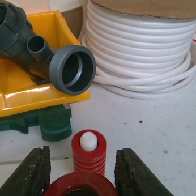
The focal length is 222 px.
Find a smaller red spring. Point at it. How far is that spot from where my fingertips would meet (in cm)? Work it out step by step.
Where the fingertips would meet: pixel (84, 162), depth ≈ 9.5 cm
Smaller red spring: pixel (89, 153), depth ≈ 17.5 cm
Ahead = object depth - fingertip depth = 17.5 - 9.5 = 8.0 cm
Right of the fingertips ≈ 0.4 cm
Down from the fingertips ≈ 2.1 cm
Distance = √(ahead² + right² + down²) = √(8.0² + 0.4² + 2.1²) = 8.3 cm
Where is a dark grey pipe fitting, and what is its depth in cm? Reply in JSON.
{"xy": [31, 47], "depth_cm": 24.3}
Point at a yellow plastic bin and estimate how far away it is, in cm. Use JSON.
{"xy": [20, 96], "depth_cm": 26.3}
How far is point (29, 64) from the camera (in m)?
0.284
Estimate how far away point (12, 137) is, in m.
0.269
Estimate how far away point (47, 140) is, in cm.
25.7
